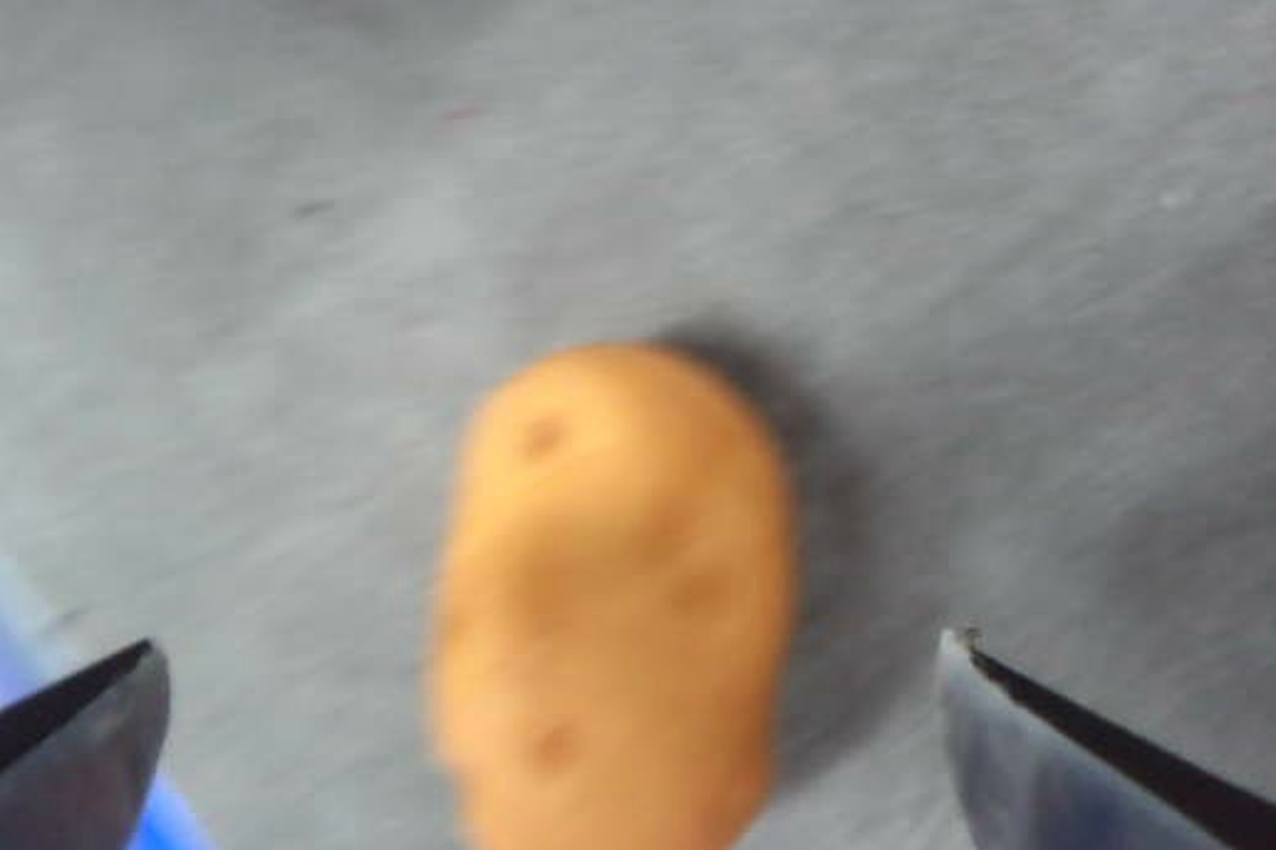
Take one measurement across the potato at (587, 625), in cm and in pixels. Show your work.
Actual size ≈ 5.6 cm
Opposite edges: (438, 609), (785, 648)
Size in pixels = √((785 - 438)² + (648 - 609)²) = 349 px
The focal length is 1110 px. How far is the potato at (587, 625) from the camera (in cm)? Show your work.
Depth = focal length · actual size / size in pixels = 1110 · 5.6 / 349 = 17.8 cm
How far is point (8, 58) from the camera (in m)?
0.25
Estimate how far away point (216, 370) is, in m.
0.24
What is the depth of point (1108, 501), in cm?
20.0
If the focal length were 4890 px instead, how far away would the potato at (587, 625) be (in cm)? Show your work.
Depth = focal length · actual size / size in pixels = 4890 · 5.6 / 349 = 78.5 cm
